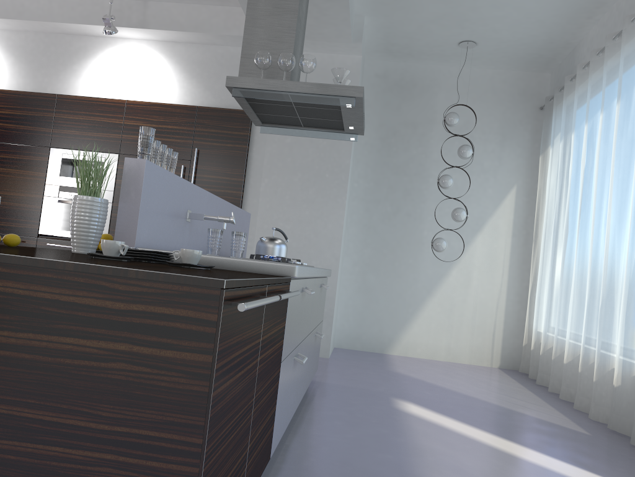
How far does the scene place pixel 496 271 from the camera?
6.42 meters

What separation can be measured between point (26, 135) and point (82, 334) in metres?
5.65

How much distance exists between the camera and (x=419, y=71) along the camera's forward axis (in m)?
6.66

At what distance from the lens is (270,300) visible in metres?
1.60

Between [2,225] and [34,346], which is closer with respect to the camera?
[34,346]

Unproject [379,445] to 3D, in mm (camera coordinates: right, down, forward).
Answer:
(334, 1110, 2951)

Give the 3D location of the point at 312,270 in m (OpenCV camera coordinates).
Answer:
(-0.03, 0.17, 2.95)

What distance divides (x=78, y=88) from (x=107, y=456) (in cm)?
575

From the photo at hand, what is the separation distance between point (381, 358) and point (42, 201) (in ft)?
13.5

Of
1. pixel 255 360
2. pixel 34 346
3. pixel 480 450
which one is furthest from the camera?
pixel 480 450

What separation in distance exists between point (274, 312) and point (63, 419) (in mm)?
859

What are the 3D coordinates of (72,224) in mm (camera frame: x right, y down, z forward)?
(-1040, -59, 2333)

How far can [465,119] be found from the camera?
6.57 m

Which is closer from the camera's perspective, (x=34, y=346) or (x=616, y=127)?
(x=34, y=346)

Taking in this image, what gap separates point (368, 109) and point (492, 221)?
6.52 feet

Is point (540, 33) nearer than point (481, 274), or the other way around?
point (540, 33)

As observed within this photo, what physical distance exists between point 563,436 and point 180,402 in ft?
10.3

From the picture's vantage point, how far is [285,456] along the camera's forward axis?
2.62 m

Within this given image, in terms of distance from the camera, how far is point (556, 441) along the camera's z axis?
11.2 feet

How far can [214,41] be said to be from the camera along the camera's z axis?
592cm

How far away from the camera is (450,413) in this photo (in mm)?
3867

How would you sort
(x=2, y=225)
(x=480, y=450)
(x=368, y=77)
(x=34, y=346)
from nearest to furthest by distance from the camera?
(x=34, y=346)
(x=480, y=450)
(x=2, y=225)
(x=368, y=77)

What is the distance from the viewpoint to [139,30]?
5827mm
